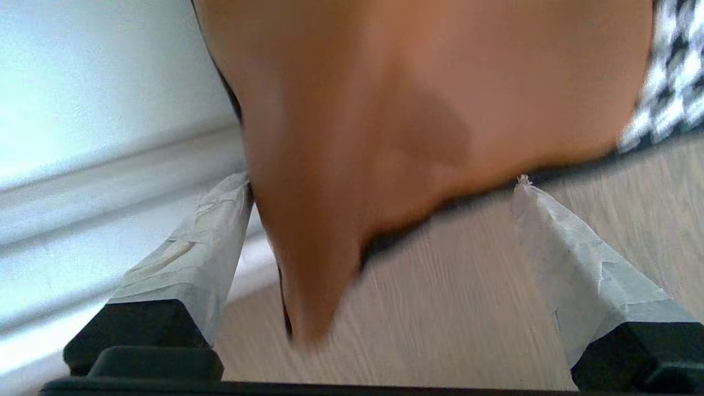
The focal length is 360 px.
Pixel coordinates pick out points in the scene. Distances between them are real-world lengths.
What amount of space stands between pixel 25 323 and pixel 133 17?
0.644ft

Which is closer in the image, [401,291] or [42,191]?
[42,191]

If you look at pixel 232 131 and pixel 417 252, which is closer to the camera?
pixel 232 131

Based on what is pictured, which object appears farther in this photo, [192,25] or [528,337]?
[528,337]

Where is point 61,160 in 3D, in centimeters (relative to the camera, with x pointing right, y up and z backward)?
(-17.5, 2.5, -21.2)

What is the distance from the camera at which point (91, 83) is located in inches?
8.62

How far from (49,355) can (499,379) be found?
15.36 inches

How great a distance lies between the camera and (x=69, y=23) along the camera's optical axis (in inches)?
8.53

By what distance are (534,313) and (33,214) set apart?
455mm

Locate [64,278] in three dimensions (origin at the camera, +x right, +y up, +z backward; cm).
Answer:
(-17.3, -4.5, -21.1)

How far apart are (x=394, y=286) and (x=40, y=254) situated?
27.2 cm

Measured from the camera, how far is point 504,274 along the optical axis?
0.394 metres

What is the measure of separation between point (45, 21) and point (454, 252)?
1.219ft

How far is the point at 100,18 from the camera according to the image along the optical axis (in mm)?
222

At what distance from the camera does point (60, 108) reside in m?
0.213

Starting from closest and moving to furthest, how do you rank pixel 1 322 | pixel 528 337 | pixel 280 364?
pixel 1 322 < pixel 280 364 < pixel 528 337

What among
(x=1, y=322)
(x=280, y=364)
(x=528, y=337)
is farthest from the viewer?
(x=528, y=337)

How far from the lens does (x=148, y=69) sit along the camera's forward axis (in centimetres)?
22.9

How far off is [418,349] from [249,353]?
0.535ft

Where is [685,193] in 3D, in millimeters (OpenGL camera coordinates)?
(470, 13, -501)

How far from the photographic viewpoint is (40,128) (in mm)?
210

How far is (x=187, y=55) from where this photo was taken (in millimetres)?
237

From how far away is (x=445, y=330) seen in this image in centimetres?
36.6
